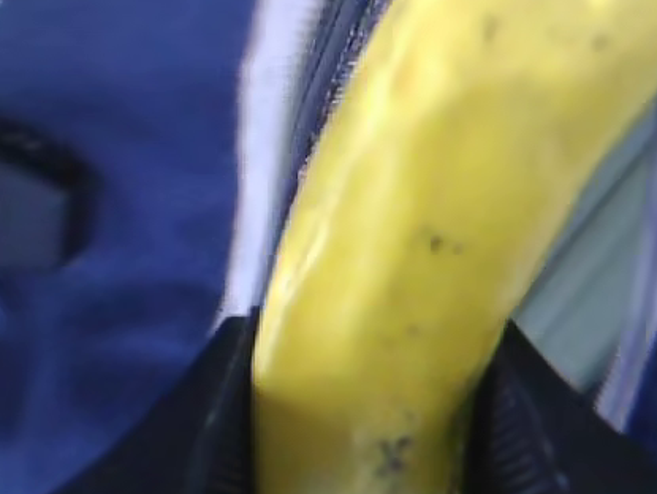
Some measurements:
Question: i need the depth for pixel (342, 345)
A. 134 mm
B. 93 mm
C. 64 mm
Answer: B

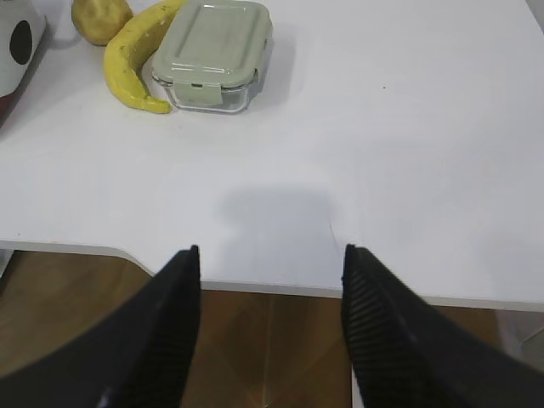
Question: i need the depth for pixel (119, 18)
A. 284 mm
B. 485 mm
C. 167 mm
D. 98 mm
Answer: B

